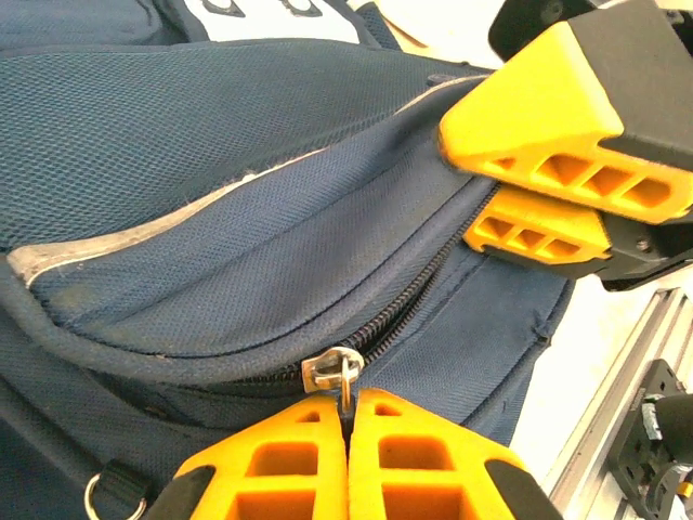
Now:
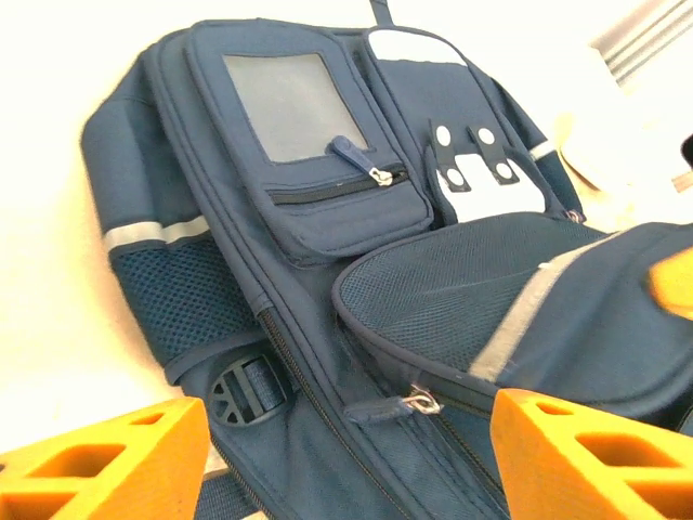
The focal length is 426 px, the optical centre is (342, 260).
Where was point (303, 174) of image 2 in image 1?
out of view
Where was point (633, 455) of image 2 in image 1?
on the gripper
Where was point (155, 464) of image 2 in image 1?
on the gripper
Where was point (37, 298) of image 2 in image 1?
out of view
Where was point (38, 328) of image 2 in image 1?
out of view
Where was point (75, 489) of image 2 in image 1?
on the gripper
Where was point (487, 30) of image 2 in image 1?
out of view
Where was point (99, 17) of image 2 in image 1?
out of view
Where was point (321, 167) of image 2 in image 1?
out of view
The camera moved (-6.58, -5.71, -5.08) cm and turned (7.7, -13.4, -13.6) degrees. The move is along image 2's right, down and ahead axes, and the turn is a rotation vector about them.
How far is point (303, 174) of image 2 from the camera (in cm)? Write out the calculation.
In image 1: out of view, so can't triangulate
Estimated depth ≈ 23.4 cm
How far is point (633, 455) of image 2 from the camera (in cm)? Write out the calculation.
In image 1: it moves with the camera, so can't triangulate
Estimated depth ≈ 7.0 cm
